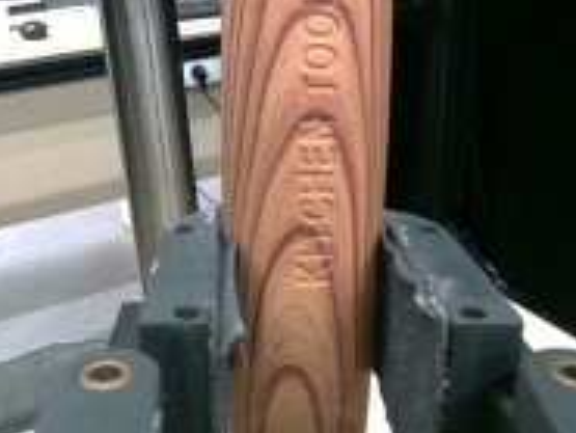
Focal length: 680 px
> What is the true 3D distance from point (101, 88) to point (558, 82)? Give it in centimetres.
roughly 100.2 cm
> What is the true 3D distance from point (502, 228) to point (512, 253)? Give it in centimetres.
roughly 6.2 cm
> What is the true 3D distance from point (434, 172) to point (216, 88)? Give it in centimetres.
roughly 57.1 cm
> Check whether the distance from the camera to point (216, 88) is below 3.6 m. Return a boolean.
True
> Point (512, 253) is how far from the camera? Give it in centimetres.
Around 161.2 cm.
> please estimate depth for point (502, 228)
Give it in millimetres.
About 1624 mm from the camera.
